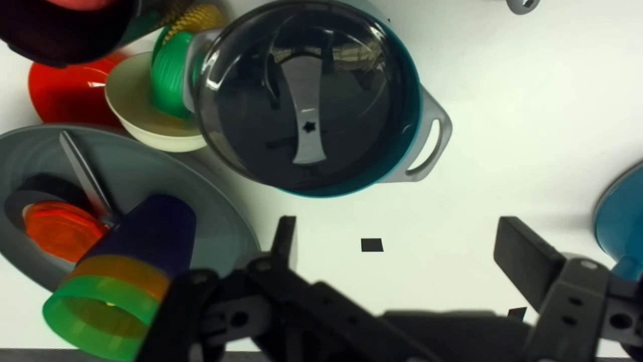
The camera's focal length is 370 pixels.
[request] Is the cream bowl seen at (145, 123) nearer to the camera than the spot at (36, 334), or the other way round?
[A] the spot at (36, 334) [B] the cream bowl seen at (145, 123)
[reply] [B] the cream bowl seen at (145, 123)
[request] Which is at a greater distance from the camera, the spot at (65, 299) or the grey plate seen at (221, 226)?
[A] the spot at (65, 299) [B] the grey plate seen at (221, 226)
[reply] [B] the grey plate seen at (221, 226)
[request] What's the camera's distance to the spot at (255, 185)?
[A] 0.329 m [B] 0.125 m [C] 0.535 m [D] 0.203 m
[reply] [A] 0.329 m
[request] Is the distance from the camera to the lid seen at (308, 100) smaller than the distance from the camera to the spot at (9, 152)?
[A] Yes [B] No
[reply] [A] Yes
